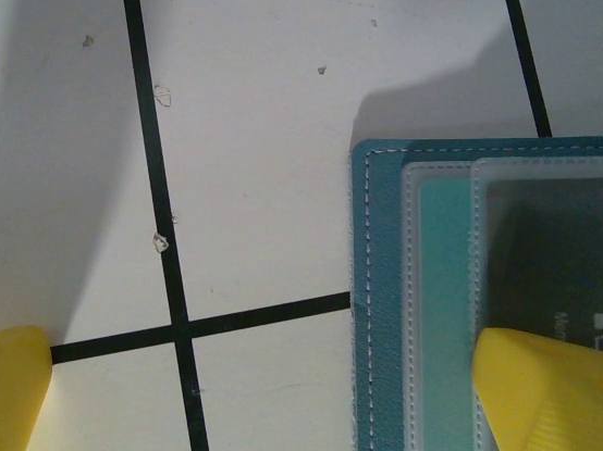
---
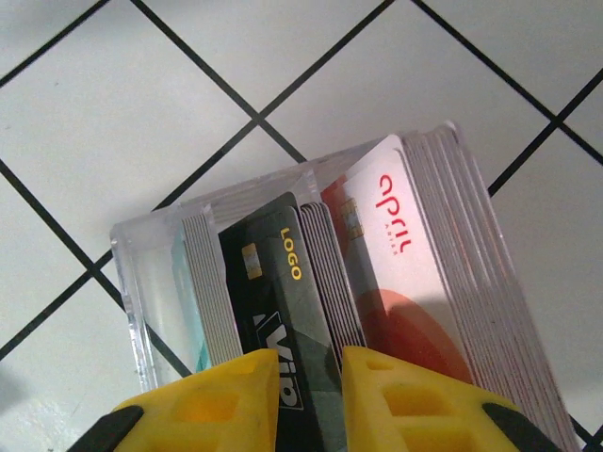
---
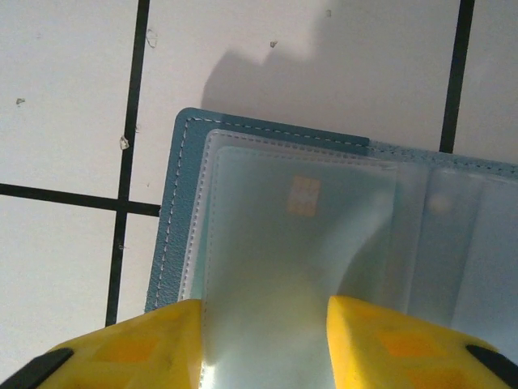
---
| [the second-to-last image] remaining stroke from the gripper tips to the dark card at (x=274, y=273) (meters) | 0.02 |
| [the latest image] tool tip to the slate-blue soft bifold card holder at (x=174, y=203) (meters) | 0.04 |
